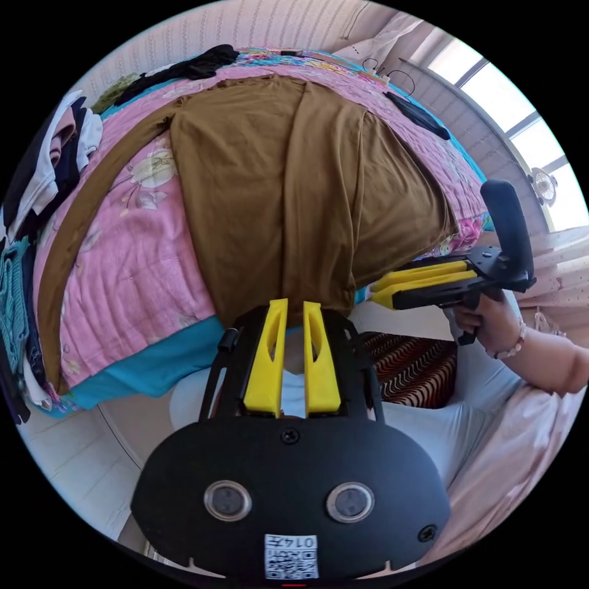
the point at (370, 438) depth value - 4.4 cm.
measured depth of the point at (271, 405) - 6.0 cm.
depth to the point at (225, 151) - 17.0 cm.
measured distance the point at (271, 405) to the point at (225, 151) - 28.0 cm.
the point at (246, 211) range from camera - 17.2 cm.
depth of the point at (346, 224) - 18.9 cm.
